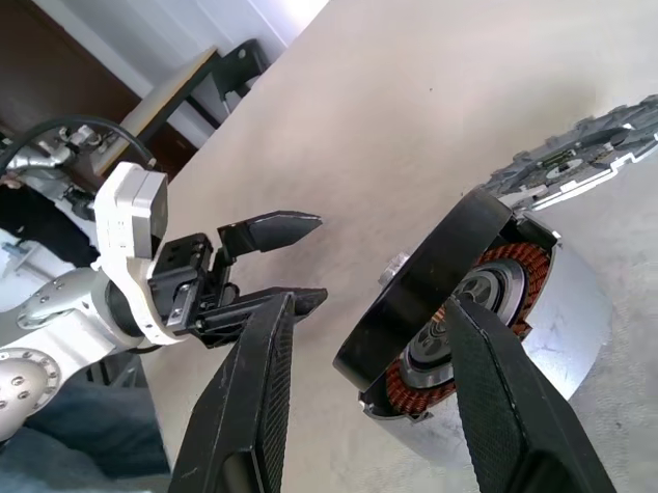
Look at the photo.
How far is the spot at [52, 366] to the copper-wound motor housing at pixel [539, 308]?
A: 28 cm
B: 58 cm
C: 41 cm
A
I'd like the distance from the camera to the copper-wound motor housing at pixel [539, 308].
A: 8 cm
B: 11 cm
B
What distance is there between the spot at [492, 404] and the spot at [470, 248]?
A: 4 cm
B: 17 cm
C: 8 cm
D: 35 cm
A
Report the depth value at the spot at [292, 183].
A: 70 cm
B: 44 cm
B
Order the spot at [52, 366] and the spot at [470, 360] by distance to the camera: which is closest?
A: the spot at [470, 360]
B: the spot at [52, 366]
A
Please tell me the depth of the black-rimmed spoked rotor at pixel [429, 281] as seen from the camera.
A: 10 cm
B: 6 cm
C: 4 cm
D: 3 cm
A
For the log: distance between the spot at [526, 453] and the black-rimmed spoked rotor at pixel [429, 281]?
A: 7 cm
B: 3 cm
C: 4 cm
C
